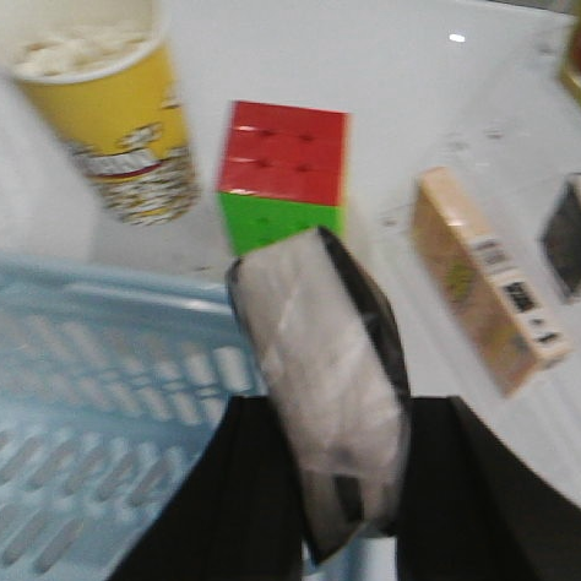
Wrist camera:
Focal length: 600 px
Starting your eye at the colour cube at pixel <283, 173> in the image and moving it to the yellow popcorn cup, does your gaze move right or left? left
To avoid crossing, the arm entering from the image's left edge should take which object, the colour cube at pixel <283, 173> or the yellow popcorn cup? the yellow popcorn cup
